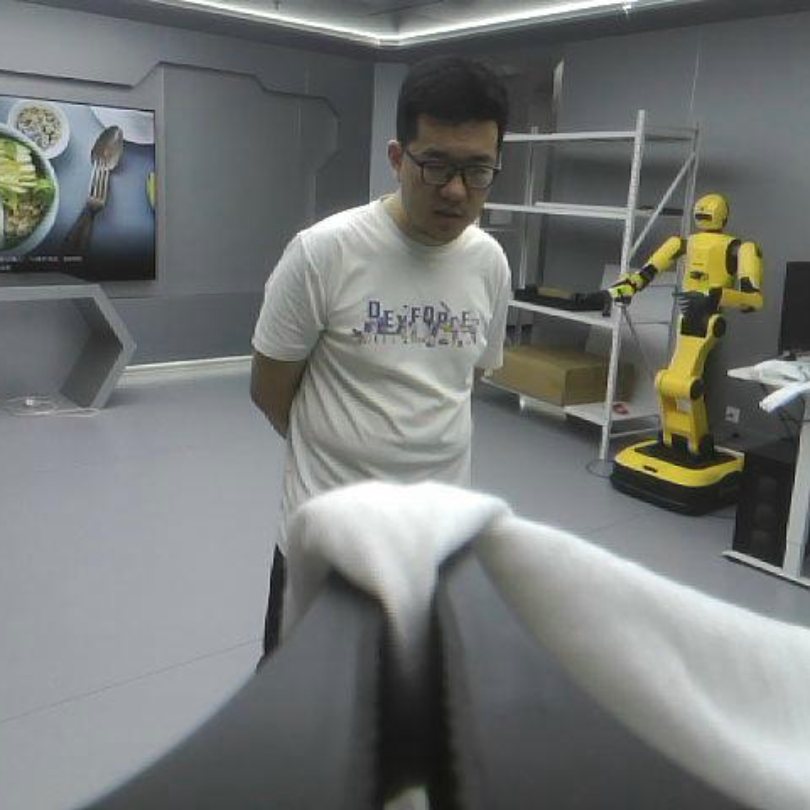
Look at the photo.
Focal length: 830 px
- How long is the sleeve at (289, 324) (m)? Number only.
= 0.20
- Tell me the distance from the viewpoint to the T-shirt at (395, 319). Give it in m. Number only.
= 1.44
